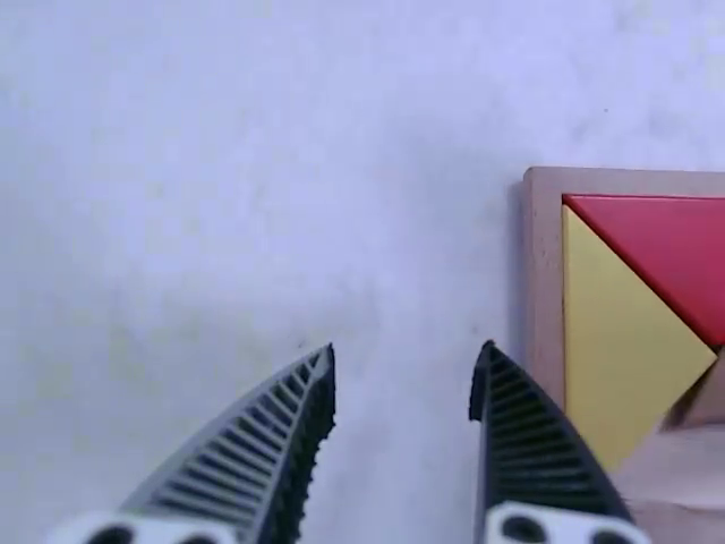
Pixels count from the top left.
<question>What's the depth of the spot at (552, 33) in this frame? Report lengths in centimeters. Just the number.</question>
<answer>17.5</answer>
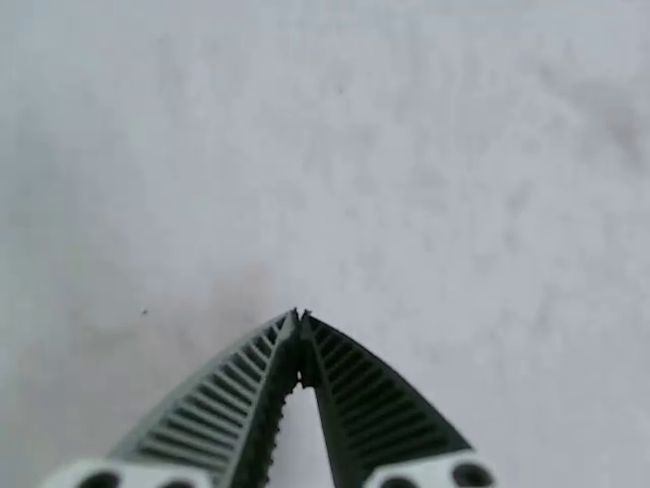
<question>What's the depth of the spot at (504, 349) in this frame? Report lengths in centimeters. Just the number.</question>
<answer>12.5</answer>
